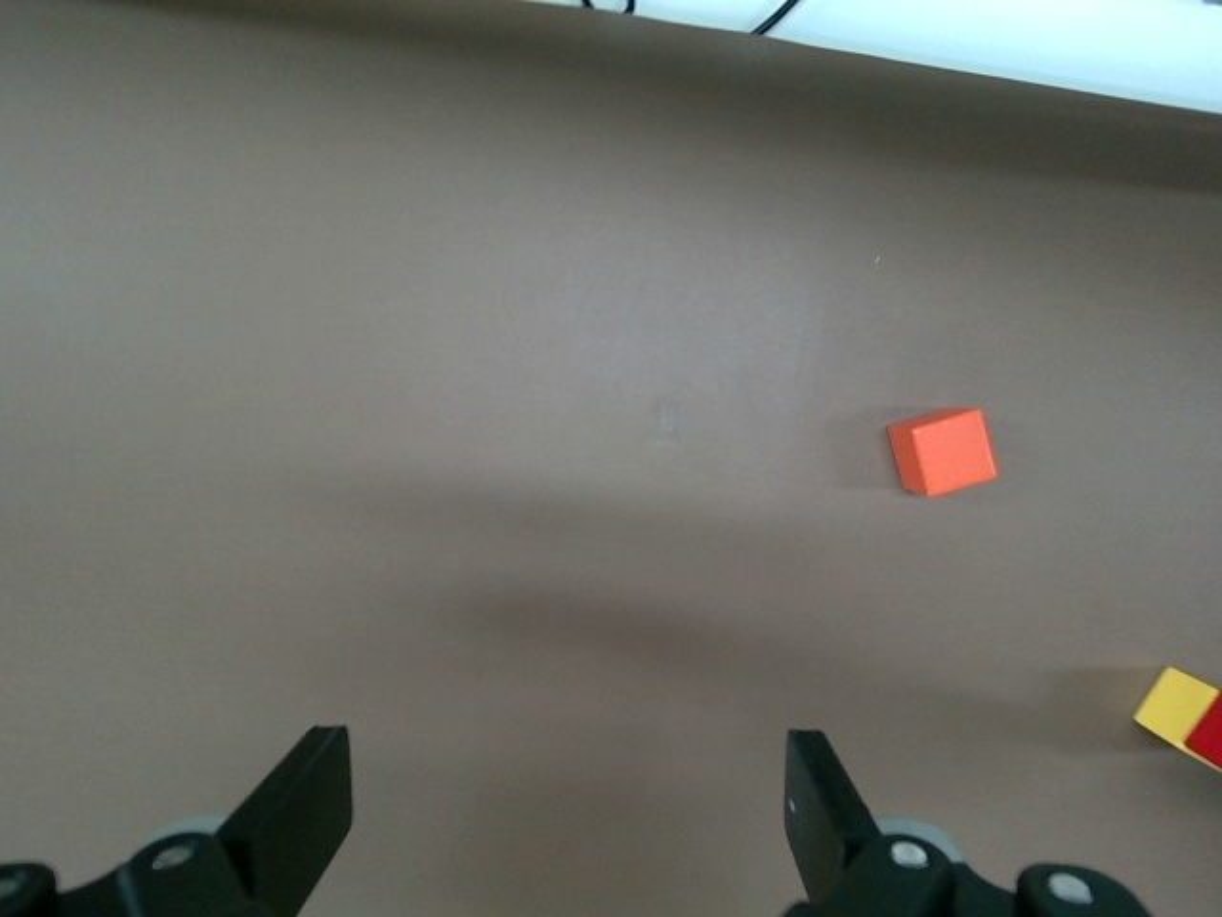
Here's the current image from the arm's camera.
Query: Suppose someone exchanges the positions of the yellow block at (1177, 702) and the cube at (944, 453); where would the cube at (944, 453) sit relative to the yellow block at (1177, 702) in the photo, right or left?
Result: right
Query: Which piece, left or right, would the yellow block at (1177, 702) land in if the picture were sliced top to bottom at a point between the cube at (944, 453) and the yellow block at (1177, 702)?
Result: right
